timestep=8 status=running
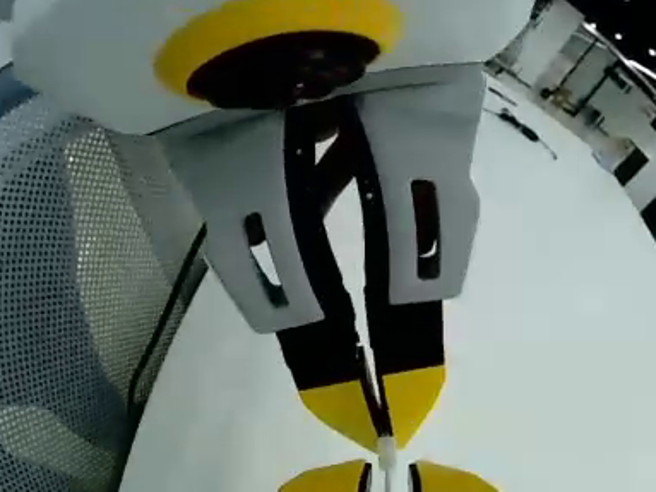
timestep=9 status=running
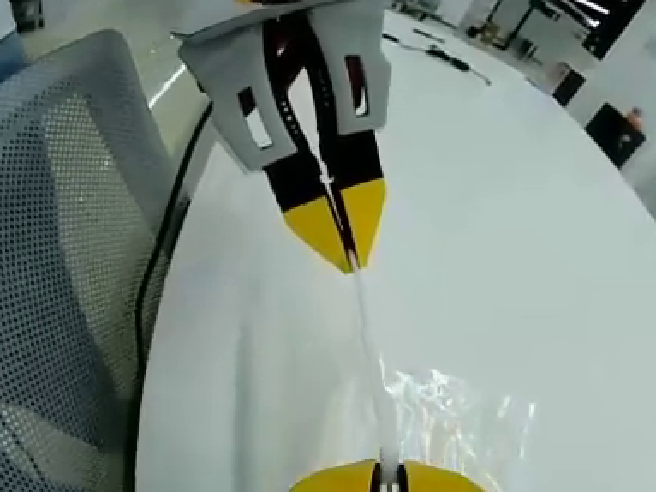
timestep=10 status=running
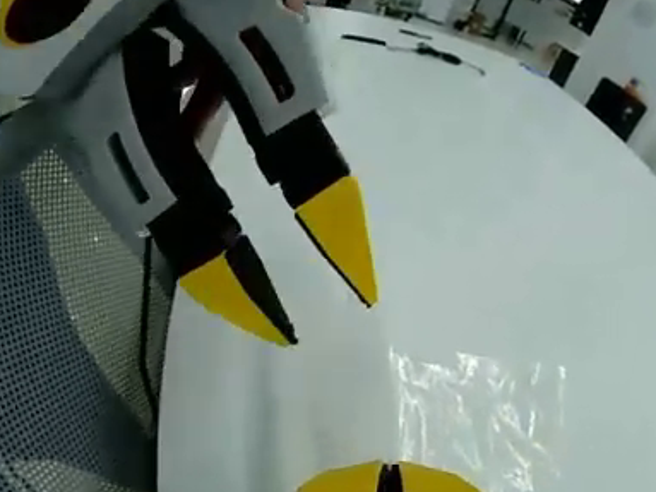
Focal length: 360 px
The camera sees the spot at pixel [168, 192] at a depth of 10.5 cm.
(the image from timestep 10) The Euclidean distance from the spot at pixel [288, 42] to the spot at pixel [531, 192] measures 45.8 cm.
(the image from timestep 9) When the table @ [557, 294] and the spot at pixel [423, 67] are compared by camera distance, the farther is the spot at pixel [423, 67].
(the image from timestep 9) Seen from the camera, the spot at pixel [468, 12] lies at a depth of 449.3 cm.
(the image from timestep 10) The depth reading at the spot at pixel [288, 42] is 9.1 cm.
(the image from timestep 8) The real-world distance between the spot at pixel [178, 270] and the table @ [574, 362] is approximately 43.7 cm.
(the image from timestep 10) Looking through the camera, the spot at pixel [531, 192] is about 44.3 cm away.
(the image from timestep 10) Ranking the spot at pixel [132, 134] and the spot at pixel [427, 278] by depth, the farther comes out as the spot at pixel [427, 278].
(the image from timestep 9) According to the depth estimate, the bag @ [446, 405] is 23.7 cm from the camera.
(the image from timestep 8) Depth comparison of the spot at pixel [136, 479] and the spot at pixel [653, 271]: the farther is the spot at pixel [653, 271].
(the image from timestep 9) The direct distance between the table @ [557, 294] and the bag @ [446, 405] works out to 23.5 cm.
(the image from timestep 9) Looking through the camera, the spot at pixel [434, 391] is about 24.2 cm away.
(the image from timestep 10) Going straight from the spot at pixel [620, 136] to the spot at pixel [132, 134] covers 260.4 cm.
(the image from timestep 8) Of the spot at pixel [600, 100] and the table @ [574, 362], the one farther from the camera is the spot at pixel [600, 100].
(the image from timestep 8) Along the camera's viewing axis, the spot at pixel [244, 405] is 21.7 cm out.
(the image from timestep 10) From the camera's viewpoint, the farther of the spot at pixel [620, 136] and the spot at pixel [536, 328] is the spot at pixel [620, 136].
